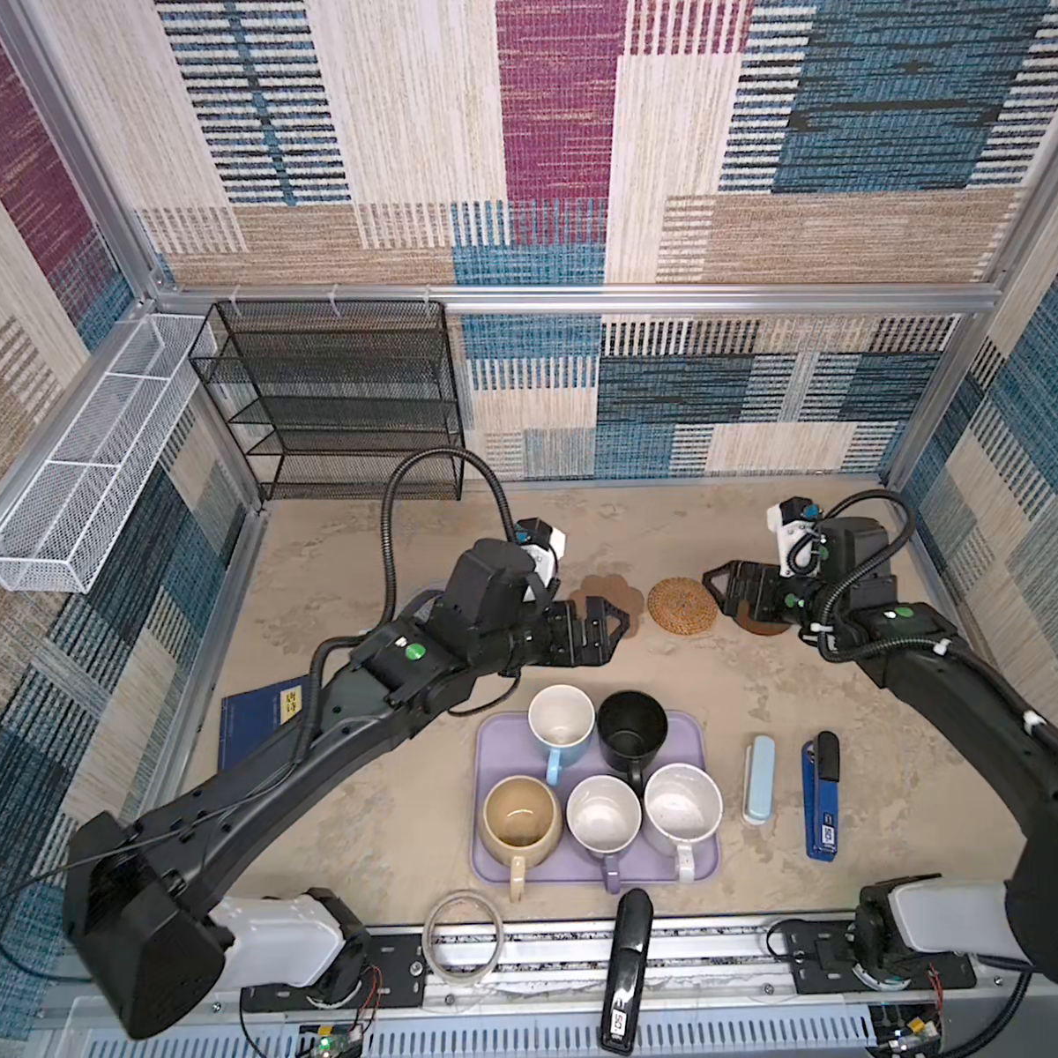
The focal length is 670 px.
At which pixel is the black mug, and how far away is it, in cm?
(632, 724), 87.2 cm
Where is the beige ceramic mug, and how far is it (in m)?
(522, 816), 0.850 m
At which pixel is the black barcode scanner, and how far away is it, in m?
(632, 923), 0.729 m
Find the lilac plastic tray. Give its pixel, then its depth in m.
(558, 797), 0.797 m
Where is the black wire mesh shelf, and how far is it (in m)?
(325, 400), 1.121 m
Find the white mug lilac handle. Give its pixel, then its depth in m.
(604, 812), 0.836 m
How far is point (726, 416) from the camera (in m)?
1.16
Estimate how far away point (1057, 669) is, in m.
0.88
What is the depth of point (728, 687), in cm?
97.6
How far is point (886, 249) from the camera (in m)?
0.93
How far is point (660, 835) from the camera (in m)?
0.75
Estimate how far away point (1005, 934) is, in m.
0.51
